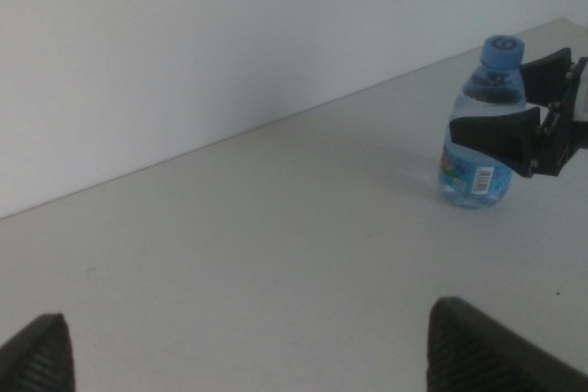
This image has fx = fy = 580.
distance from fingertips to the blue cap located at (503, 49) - 44.2 cm
